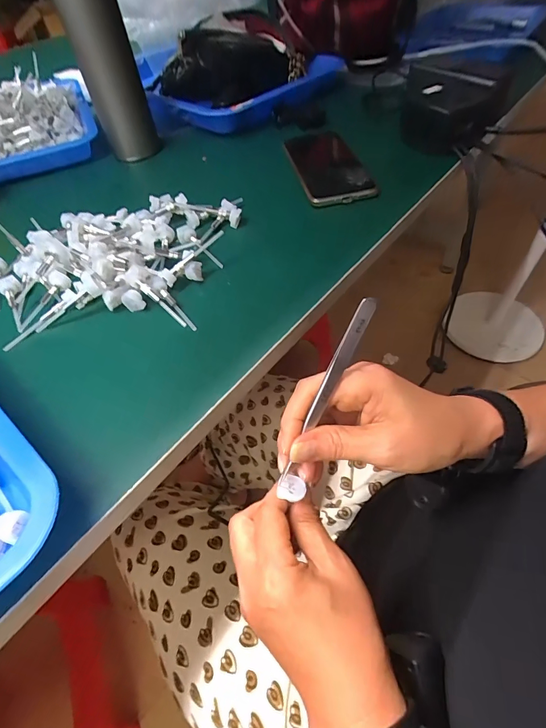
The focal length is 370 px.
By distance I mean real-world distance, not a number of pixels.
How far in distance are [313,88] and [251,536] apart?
55.9cm

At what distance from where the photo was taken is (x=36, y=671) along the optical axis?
775mm

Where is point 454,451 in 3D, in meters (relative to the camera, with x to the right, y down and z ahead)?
(0.112, 0.054, 0.231)

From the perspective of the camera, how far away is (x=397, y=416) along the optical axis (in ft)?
0.744

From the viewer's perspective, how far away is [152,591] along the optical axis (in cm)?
40.5

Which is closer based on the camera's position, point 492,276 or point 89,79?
point 89,79

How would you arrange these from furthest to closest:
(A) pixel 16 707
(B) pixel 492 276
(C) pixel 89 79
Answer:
(B) pixel 492 276 → (A) pixel 16 707 → (C) pixel 89 79

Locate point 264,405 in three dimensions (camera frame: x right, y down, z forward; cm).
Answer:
(-1.3, 6.2, 55.7)

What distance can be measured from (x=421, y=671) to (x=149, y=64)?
2.925ft

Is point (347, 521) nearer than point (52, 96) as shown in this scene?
Yes

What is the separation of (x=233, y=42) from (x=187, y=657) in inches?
27.92

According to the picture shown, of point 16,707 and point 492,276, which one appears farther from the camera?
point 492,276

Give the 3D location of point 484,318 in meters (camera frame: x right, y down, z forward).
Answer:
(0.657, -0.142, 1.157)

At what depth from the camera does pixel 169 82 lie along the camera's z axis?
57.9cm

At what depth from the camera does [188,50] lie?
53.0 cm

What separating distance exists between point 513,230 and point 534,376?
0.487 m

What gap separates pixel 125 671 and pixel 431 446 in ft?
2.834

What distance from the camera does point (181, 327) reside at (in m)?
0.311

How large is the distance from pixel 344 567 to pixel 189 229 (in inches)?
12.79

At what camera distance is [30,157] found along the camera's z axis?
49.9 cm

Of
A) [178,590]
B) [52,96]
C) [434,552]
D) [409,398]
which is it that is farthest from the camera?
[52,96]

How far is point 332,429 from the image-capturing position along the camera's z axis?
235 millimetres

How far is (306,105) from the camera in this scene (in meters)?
0.519
